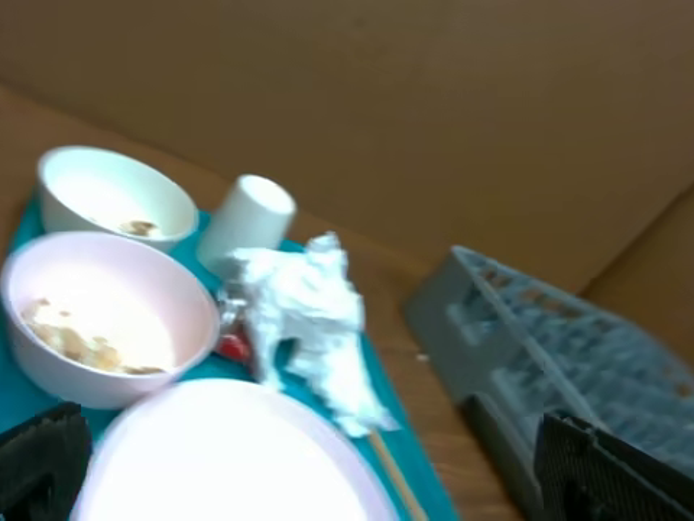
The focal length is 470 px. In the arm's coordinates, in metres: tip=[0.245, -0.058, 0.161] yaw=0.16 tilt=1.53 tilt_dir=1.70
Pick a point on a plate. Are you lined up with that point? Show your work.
Plate: pixel (234, 456)
Spot straight below the gripper: below the picture
Gap right in the picture ≈ 0.047 m
Gap up in the picture ≈ 0.123 m
Picture right, in the arm's axes = (cos(yaw), sin(yaw)) = (cos(0.16), sin(0.16)) = (0.987, 0.159)
Picture up, in the arm's axes = (-sin(yaw), cos(yaw)) = (-0.159, 0.987)
Move = gap right · picture right + gap up · picture up = 0.047 · (0.987, 0.159) + 0.123 · (-0.159, 0.987) = (0.027, 0.129) m
Target = tip + move = (0.245, -0.058) + (0.027, 0.129) = (0.272, 0.071) m
Length of the move = √(0.027² + 0.129²) = 0.132 m
Lined up (within 0.02 m)? 0.132 ≥ 0.02, so no
